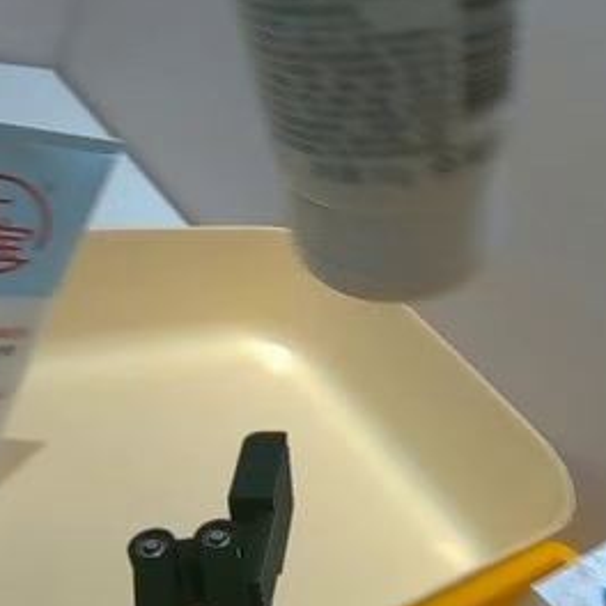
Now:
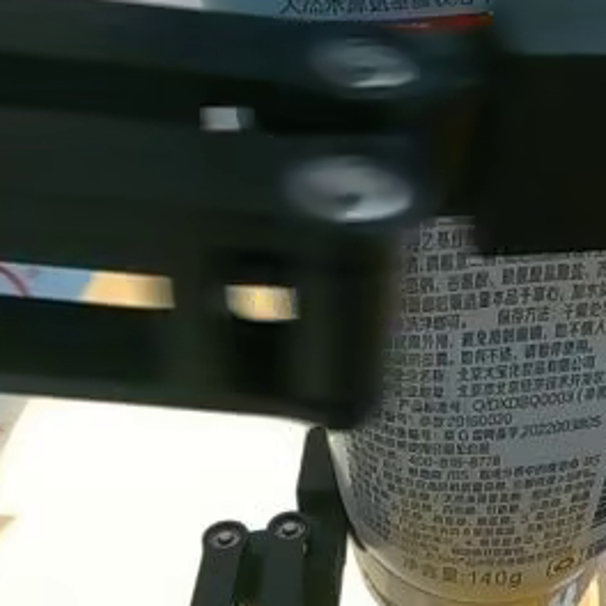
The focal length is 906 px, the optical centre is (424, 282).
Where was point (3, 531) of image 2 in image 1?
[34, 455]
